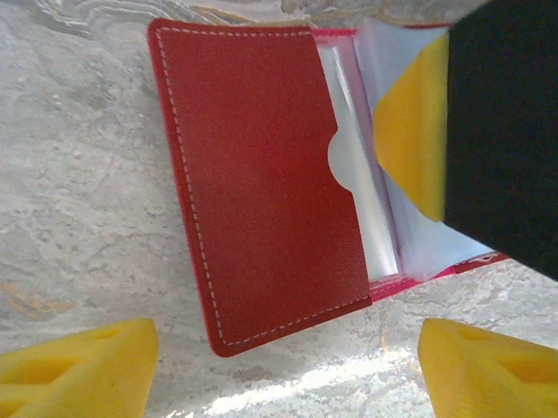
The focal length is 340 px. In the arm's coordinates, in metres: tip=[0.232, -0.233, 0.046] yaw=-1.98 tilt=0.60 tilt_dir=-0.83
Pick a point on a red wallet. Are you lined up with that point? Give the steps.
Red wallet: pixel (282, 259)
Going straight down, the gripper lands at: (272, 322)
Gap right in the picture ~ 0.003 m
Gap up in the picture ~ 0.021 m
Picture right, in the arm's axes = (cos(yaw), sin(yaw)) = (cos(-1.98), sin(-1.98)) = (-0.398, -0.917)
Picture up, in the arm's axes = (-sin(yaw), cos(yaw)) = (0.917, -0.398)
Move = gap right * picture right + gap up * picture up = 0.003 * (-0.398, -0.917) + 0.021 * (0.917, -0.398) = (0.018, -0.011) m
Target = tip + move = (0.232, -0.233) + (0.018, -0.011) = (0.250, -0.244) m
Length of the move = sqrt(0.018**2 + (-0.011)**2) = 0.021 m
Lined up (within 0.02 m)? 0.021 >= 0.02, so no
